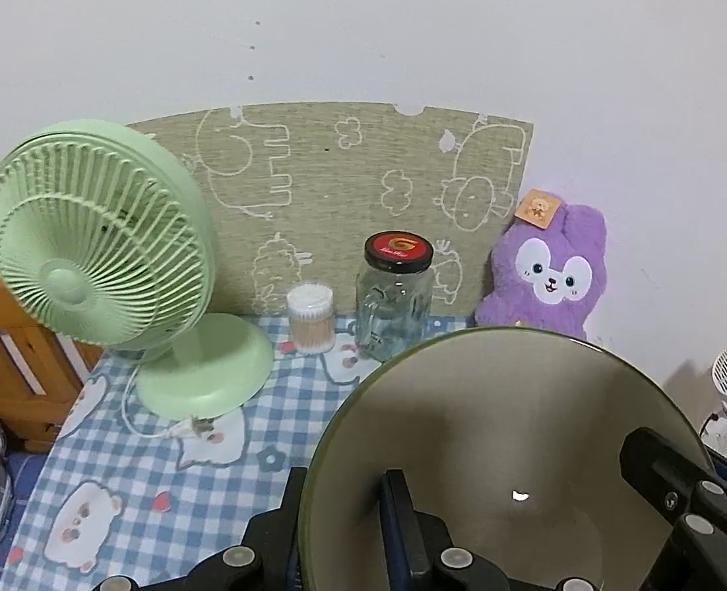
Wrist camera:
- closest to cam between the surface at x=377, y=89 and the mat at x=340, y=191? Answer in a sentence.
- When the surface at x=377, y=89 and the mat at x=340, y=191 are compared by distance to the camera, the closer is the surface at x=377, y=89.
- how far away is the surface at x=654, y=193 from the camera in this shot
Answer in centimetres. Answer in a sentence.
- Measured from the camera, the surface at x=654, y=193 is 43.2 centimetres away.
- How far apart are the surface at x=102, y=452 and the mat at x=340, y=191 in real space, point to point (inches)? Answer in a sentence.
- The direct distance between the surface at x=102, y=452 and the mat at x=340, y=191 works out to 15.4 inches.
